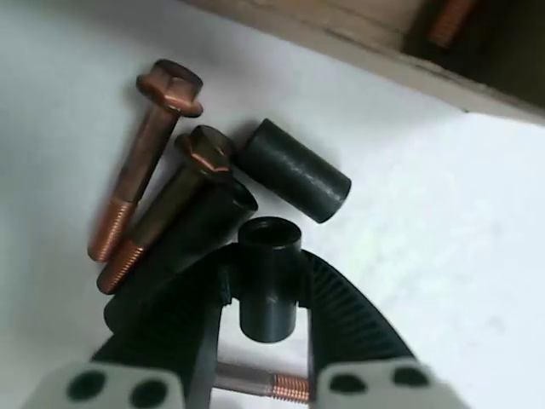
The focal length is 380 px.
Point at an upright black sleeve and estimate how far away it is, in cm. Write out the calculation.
Position in the image: (268, 278)
Edge pixels: (271, 217), (271, 342)
Span in the image = 342 - 217 = 125 px
Real span ≈ 4.0 cm
Distance from the camera = focal length × real span / span in the image = 380 × 4.0 / 125 = 12.2 cm
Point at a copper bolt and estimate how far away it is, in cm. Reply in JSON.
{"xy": [446, 21], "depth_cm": 10.7}
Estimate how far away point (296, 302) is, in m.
0.125
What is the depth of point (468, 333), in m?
0.152
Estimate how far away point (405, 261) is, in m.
0.142
